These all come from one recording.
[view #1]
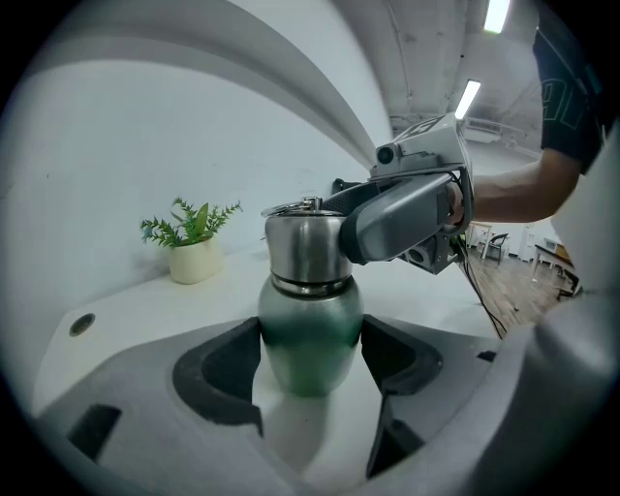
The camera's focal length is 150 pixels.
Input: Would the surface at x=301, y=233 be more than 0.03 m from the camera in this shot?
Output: yes
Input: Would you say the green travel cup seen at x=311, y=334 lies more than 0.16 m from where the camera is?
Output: no
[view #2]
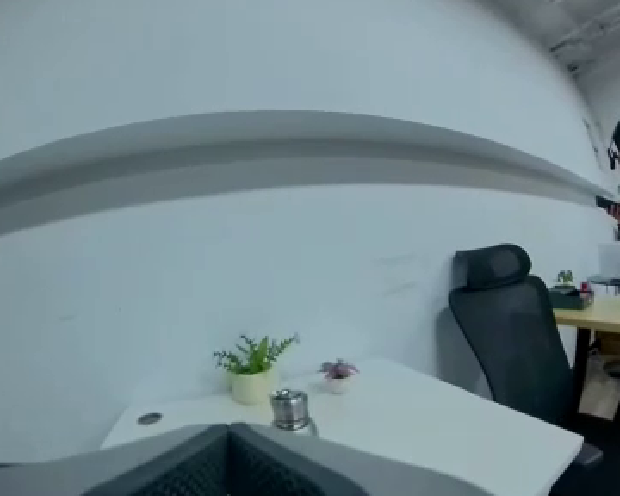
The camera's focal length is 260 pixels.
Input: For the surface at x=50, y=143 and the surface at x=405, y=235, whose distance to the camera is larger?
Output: the surface at x=405, y=235
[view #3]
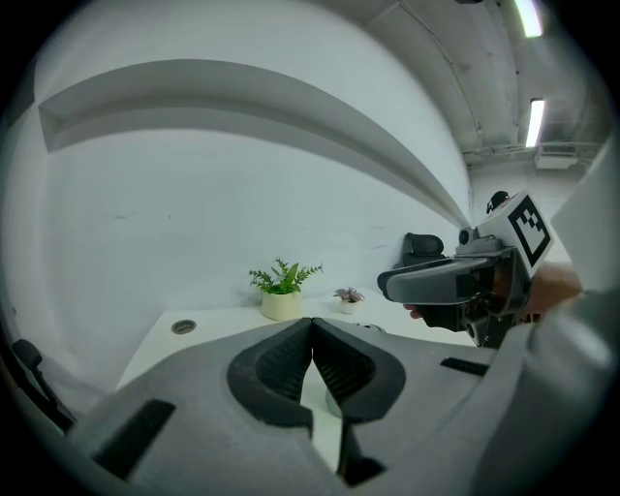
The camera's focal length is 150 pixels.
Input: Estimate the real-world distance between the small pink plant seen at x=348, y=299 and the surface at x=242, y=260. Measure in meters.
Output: 0.355 m
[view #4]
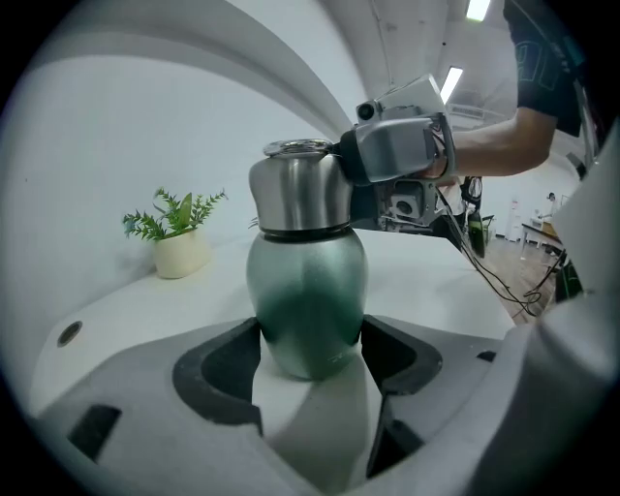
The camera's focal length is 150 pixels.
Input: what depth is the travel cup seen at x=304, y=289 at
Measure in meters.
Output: 0.060 m
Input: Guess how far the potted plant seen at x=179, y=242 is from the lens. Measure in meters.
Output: 0.219 m
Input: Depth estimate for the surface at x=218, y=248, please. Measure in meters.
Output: 0.377 m
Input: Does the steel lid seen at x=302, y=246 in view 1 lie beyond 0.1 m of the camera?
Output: no
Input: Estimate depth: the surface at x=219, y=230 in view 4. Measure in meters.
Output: 0.405 m
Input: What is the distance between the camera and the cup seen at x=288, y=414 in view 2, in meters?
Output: 0.307 m
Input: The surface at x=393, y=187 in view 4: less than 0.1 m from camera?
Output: no
